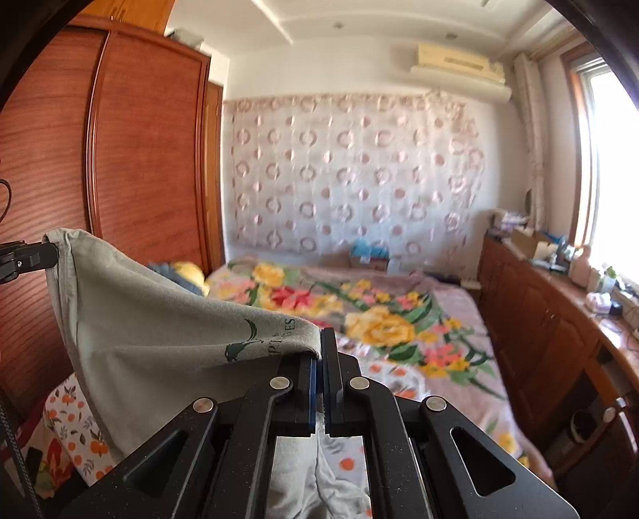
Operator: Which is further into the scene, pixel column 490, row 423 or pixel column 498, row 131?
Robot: That would be pixel column 498, row 131.
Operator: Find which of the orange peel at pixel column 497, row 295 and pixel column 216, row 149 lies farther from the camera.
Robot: This photo doesn't show any orange peel.
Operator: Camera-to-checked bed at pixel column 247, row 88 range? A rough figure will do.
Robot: I don't see the checked bed anywhere in the frame.
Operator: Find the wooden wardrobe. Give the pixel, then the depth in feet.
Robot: column 119, row 159, 2 ft
